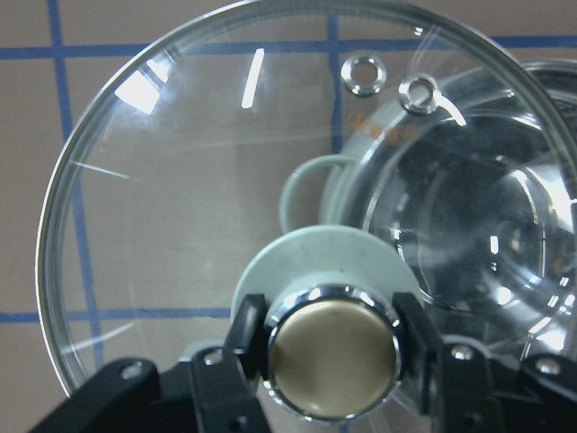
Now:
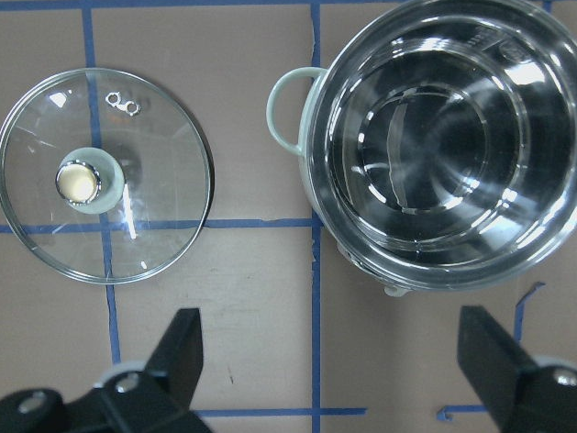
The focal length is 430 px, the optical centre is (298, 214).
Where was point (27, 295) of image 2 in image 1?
hidden
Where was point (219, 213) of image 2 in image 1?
hidden
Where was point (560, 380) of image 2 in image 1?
on the gripper
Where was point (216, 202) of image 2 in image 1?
hidden
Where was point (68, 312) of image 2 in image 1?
hidden
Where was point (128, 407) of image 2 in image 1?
on the gripper
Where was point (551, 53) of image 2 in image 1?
out of view
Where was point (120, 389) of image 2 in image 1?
on the gripper
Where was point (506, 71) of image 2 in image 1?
out of view
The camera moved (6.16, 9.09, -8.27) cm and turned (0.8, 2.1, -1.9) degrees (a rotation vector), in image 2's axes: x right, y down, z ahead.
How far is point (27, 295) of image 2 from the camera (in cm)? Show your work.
Same point in image 1: hidden, so can't triangulate
Depth ≈ 49.7 cm
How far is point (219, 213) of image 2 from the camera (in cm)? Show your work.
Same point in image 1: hidden, so can't triangulate
Depth ≈ 48.3 cm
